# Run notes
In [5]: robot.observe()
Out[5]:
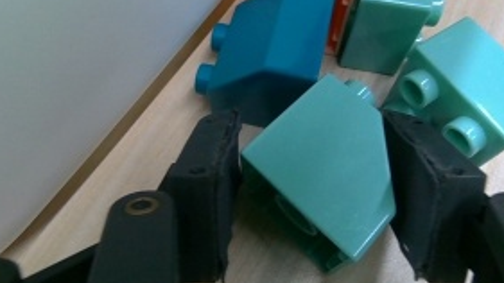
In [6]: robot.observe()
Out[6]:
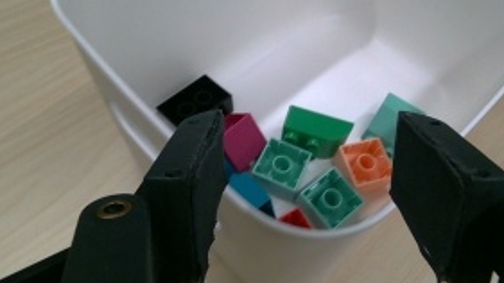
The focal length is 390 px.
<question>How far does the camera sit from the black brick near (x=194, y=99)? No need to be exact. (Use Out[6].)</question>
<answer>290 mm</answer>
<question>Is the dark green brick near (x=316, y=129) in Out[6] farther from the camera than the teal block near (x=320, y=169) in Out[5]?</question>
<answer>Yes</answer>
